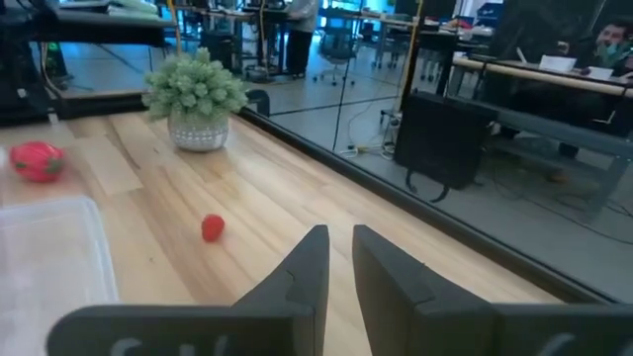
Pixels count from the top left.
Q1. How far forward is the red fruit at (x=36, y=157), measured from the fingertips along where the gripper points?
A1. Depth-wise, along the approach, the red fruit at (x=36, y=157) lies in front of the fingers by 26.5 centimetres.

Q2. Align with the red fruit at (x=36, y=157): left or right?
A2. Horizontally, the red fruit at (x=36, y=157) is offset from the gripper to the left.

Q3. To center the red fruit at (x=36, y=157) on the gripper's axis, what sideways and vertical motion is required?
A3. In the tool frame, pointing the fingers straight at the red fruit at (x=36, y=157) calls for a shift of 34.0 centimetres to the left and 5.1 centimetres down.

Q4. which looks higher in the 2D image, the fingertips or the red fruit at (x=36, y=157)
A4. In the 2D image, the red fruit at (x=36, y=157) appears higher than the fingertips.

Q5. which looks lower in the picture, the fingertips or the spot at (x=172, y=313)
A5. In the picture, the spot at (x=172, y=313) appears lower than the fingertips.

